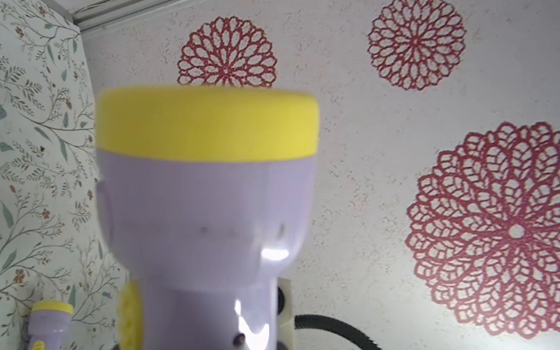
What's the 3D distance the surface at <515, 130> to the flashlight at <202, 238>? Use mm. A rough figure will do. Tell me briefly.

Approximately 830 millimetres.

What's the 3D distance the surface at <456, 277> to the surface at <330, 70>? Use mm. A rough figure will do. Tell me briefly.

Approximately 467 millimetres.

What's the 3D distance the surface at <101, 50> to the surface at <444, 127>? Use mm. A rough figure will do. Tell me briefly.

Approximately 728 millimetres.

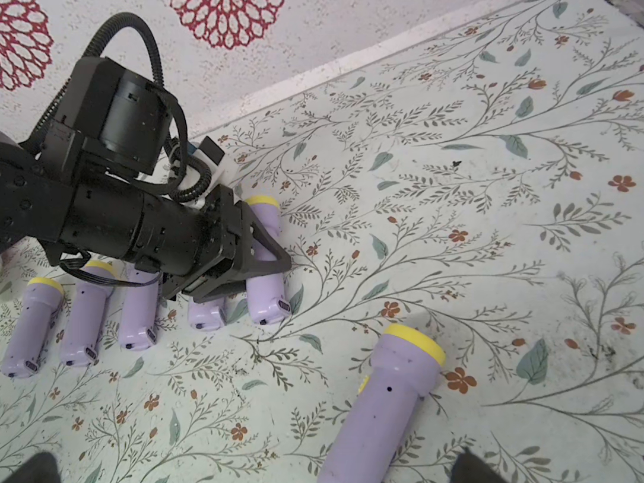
What's the 3D distance the surface at <411, 337> to the lone lavender flashlight at <381, 426>? Use mm. A rough figure will do. Tell me briefly.

Approximately 60 millimetres.

What's the 3D distance the surface at <317, 94> to the surface at <488, 471>? Use mm. A rough figure will do. Tell me briefly.

Approximately 576 millimetres.

What's the 3D distance the surface at <622, 392> to the surface at <39, 425>? Use mm. A rough figure will do. Tell me briefly.

Approximately 519 millimetres.

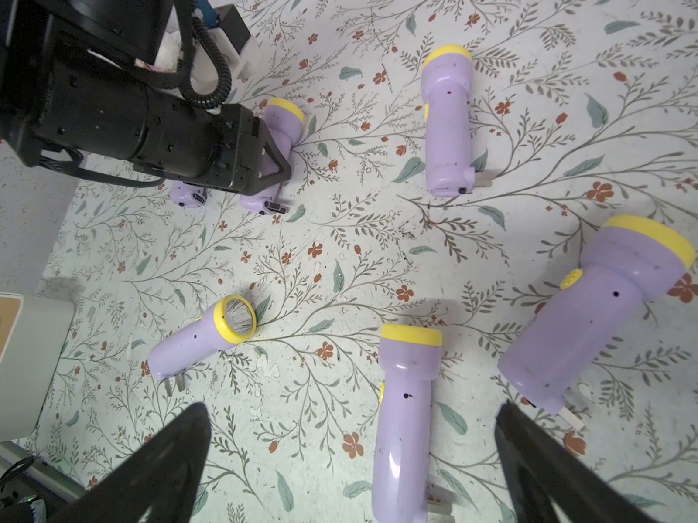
What's the 3D distance the surface at <477, 59> to the surface at <19, 257>? Use mm. A rough figure will do. Tell me briefly.

Approximately 820 millimetres.

What's the 3D distance the plug at <275, 210> to the surface at <562, 142>? Use mm. A rough figure will do. Tell me briefly.

Approximately 280 millimetres.

What's the 3D distance the surface at <38, 84> to the surface at <397, 219>? Use mm. A rough figure will do. Tell me briefly.

Approximately 249 millimetres.

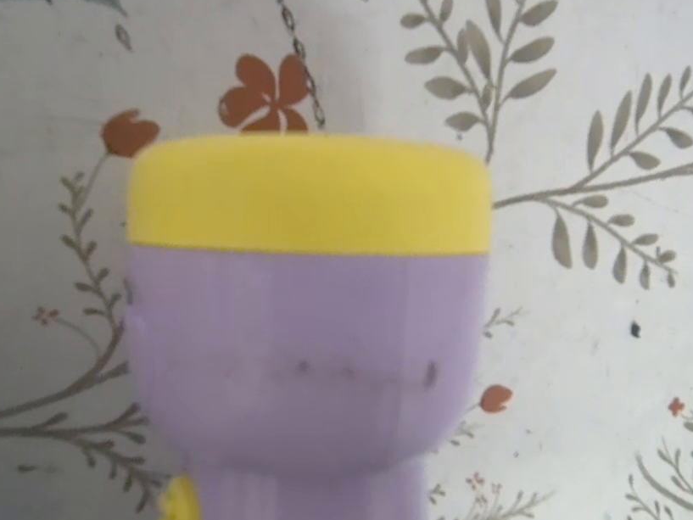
What's the 3D distance the surface at <561, 323> to the surface at <659, 204>? Use mm. A rough figure will do. Tell me briefly.

Approximately 33 millimetres.

What's the 3D distance the surface at <9, 486> to the surface at <313, 47>? Use mm. A rough figure will do. Tell me briefly.

Approximately 82 millimetres.

What's the 3D distance the surface at <581, 69> to the surface at <523, 438>? Use mm. A rough figure will do. Tell me briefly.

Approximately 70 millimetres.

